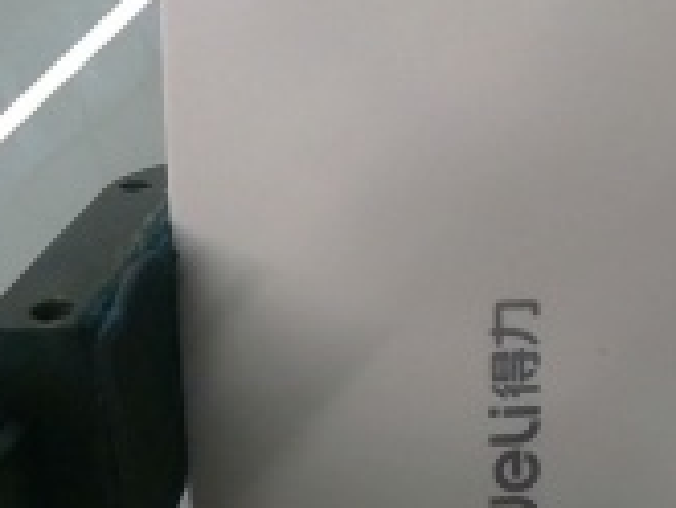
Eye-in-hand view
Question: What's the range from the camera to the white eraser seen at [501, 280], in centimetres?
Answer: 9.3 cm, roughly.

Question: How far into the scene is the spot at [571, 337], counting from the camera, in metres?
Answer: About 0.092 m from the camera.

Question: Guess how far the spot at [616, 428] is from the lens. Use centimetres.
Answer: Somewhere near 9.3 cm.

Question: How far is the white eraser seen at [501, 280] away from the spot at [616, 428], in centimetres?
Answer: Close to 2.0 cm.

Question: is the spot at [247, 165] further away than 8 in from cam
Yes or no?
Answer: no

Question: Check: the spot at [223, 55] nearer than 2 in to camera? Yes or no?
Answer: no

